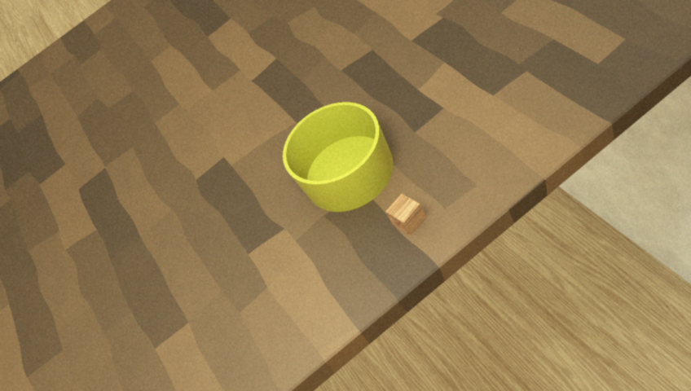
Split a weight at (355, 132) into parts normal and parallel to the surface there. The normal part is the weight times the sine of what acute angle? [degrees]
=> 5
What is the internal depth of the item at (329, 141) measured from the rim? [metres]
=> 0.052
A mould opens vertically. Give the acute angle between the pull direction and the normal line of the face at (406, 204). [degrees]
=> 0
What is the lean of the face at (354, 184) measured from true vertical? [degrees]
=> 3
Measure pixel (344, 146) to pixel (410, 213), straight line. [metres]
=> 0.151
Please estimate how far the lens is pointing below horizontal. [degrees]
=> 49
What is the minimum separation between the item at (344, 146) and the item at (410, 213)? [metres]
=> 0.039
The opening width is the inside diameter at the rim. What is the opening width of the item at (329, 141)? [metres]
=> 0.102
